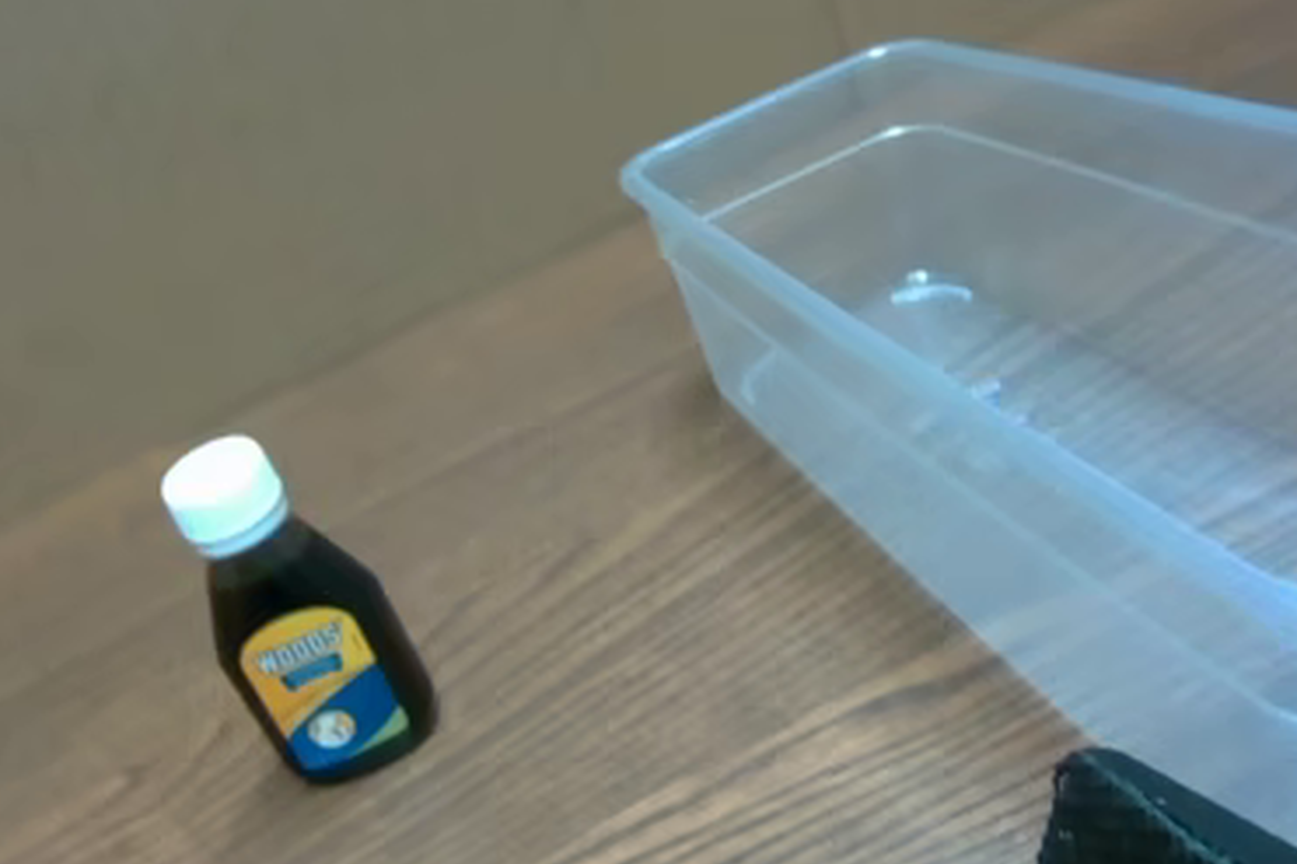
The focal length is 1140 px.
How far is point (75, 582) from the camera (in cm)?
52.5
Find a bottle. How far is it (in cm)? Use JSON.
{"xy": [312, 645], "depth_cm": 32.3}
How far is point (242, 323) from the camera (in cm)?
60.1
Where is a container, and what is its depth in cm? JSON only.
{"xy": [1162, 337], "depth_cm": 36.6}
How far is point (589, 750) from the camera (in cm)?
32.7
